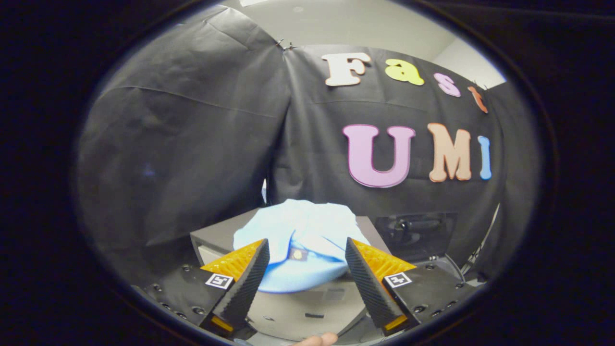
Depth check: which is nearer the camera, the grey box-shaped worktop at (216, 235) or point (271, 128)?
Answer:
the grey box-shaped worktop at (216, 235)
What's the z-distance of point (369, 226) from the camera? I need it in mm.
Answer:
365 mm
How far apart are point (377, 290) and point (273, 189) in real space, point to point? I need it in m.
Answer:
0.612 m
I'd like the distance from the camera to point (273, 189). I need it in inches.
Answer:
25.1 in
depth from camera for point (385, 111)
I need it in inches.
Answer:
22.2 in
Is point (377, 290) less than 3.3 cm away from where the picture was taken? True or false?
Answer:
false
